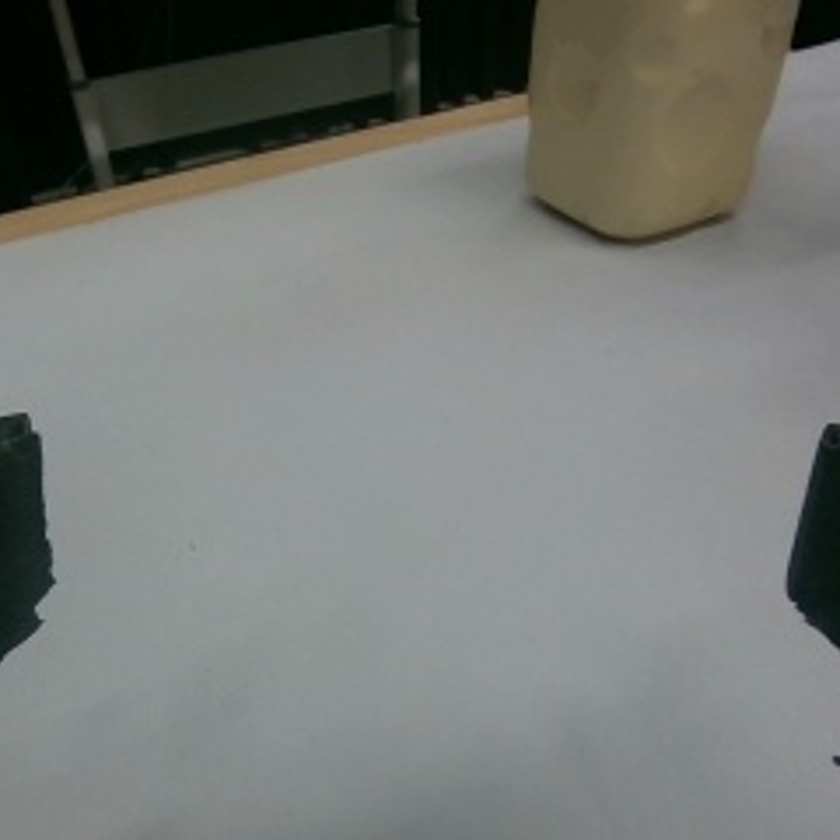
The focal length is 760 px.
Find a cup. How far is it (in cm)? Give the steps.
Position in the image: (656, 106)
Endpoints: (530, 120), (764, 120)
Size in the image = 764 − 530 = 234 px
True size ≈ 9.7 cm
Depth = focal length × true size ÷ size in the image = 760 × 9.7 ÷ 234 = 31.5 cm
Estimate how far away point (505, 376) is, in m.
0.27
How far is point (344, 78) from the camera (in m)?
1.78
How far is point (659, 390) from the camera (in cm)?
25.5
